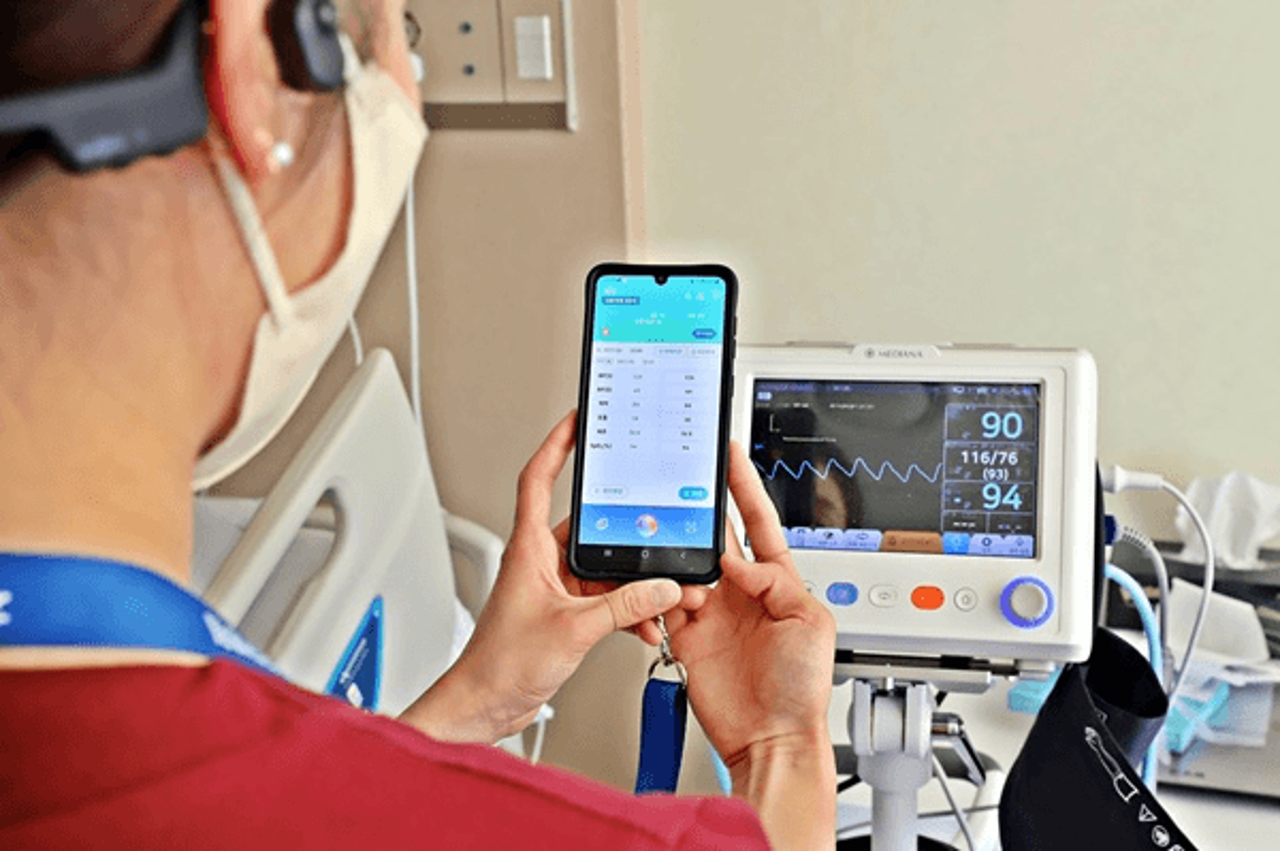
(1) hey which is further back, the white face mask or the blue lanyard near <662, 724>
Solution: blue lanyard
(2) Does the width of the blue lanyard near <662, 724> exceed 10 mm? Reply YES or NO.
Solution: YES
(3) How much is the width of the black smartphone? Measure in millimetres. No need to be exact. Just the number.
Solution: 80
(4) Do you know how wide the patient vital signs monitor is? Measure in millimetres. No need to be exact. Just the number.
Solution: 237
(5) Along whichever side is longest, how long is the black smartphone? Measure in millimetres. No need to be exact. Just the number.
Solution: 165
